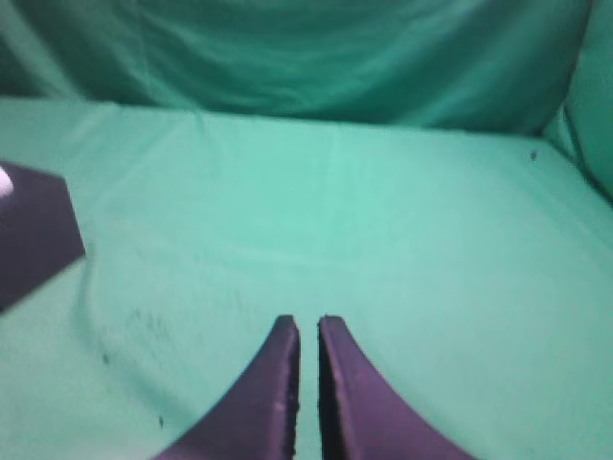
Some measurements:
The ball at (3, 180) sits 34.7 centimeters from the camera.
The direct distance between the spot at (236, 200) and the ball at (3, 180) works out to 20.6 centimeters.
Relative to the camera, the spot at (218, 346) sits at a depth of 31.9 centimeters.
Measured in 3D, the distance from the spot at (218, 346) to the cube at (34, 230) is 16.4 centimeters.
The cube at (34, 230) is at a depth of 34.9 centimeters.
